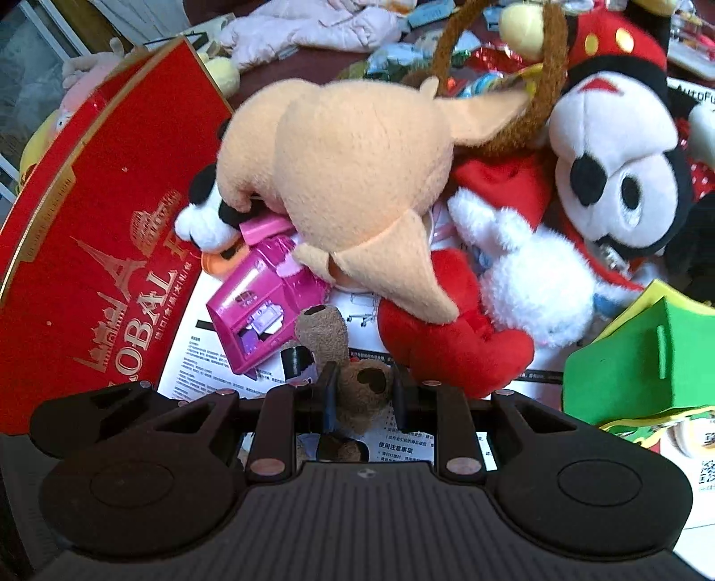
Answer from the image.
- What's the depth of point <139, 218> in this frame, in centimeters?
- 29.0 centimeters
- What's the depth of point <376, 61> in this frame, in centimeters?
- 35.4 centimeters
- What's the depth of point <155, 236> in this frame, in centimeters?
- 31.7 centimeters
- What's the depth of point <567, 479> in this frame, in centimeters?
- 4.8 centimeters
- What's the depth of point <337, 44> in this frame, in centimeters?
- 60.6 centimeters
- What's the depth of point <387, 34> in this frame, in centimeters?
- 58.6 centimeters
